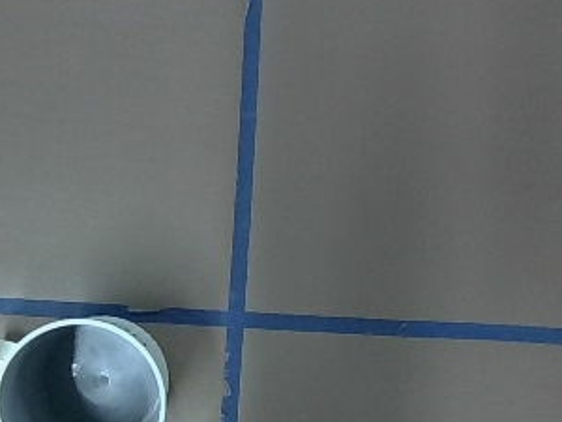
How far is the cup near (83, 404) from point (443, 201)? Give it in millimeters. No need to be exact.
=> 247 mm
Range to point (561, 96)? Give it in millimeters. No need to be exact.
=> 541 mm
distance from camera to point (248, 188)? Give it in millimeters. No need to be exact.
=> 522 mm
distance from camera to the cup near (83, 404)? Give it in millimeters. No need to be exact.
=> 504 mm
Tell me how far into the scene point (443, 201) sits, measured from the camera. Give it in millimeters. No need to be exact.
=> 530 mm
Point (459, 329) and point (173, 15): distance? Give it in millimeters. No need to be exact.
=> 253 mm
How much distance separates the camera from point (173, 15)? Give it in millimeters. No need to be exact.
=> 525 mm
